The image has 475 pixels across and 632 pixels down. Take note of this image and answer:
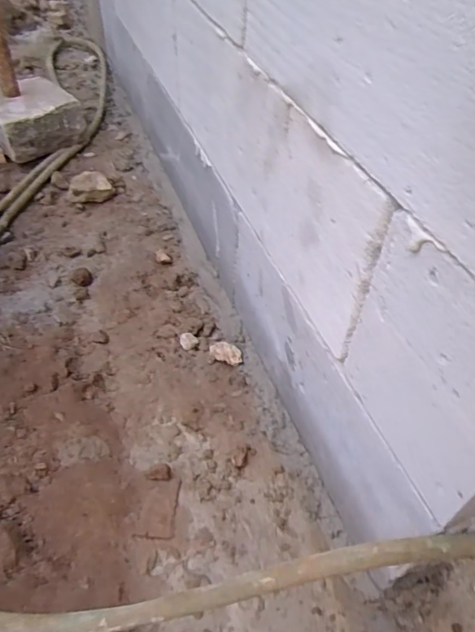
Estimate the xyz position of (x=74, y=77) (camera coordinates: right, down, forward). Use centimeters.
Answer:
(-50.3, -73.6, 152.7)

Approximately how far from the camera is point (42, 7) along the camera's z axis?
77.50 inches

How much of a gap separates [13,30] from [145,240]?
57.81 inches

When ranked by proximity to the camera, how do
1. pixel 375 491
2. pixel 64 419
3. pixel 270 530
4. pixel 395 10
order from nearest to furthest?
pixel 395 10, pixel 375 491, pixel 270 530, pixel 64 419

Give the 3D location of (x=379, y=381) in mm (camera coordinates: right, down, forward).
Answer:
(123, 57, 429)

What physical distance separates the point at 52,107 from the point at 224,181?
25.23 inches

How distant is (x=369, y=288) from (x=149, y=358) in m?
0.464

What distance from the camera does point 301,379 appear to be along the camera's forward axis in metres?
0.613

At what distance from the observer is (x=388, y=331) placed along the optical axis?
40.0 centimetres

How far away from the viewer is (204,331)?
830 millimetres

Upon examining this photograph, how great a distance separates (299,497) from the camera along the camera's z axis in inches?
25.08

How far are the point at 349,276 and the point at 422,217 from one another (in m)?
0.117

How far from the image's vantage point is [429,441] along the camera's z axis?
37.8cm

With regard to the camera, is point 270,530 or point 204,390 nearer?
point 270,530

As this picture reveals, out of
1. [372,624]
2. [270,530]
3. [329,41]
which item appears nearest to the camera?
[329,41]

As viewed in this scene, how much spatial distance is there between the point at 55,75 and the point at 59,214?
2.270 ft

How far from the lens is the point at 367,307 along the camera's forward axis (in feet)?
1.395

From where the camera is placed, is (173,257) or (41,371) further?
(173,257)

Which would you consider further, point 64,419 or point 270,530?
point 64,419

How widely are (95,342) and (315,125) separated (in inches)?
20.89

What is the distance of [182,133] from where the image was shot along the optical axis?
0.884m

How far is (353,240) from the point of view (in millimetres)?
422

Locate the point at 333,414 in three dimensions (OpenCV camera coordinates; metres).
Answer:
(0.106, 0.108, 0.542)
